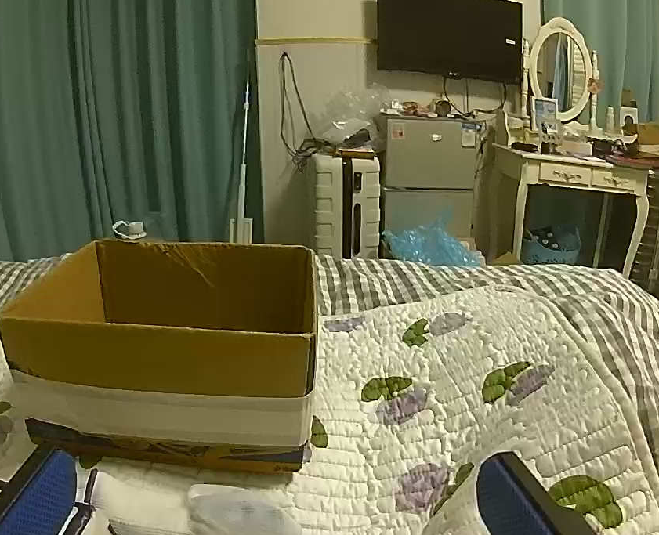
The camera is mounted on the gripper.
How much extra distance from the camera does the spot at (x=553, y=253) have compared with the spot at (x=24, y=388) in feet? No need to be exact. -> 6 feet
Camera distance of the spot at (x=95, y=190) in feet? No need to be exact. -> 7 feet
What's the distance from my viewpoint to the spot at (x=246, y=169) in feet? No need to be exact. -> 8 feet
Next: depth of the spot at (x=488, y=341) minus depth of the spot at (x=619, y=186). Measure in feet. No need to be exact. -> -5 feet
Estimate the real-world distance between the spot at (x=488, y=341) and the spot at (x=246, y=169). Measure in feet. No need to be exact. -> 7 feet
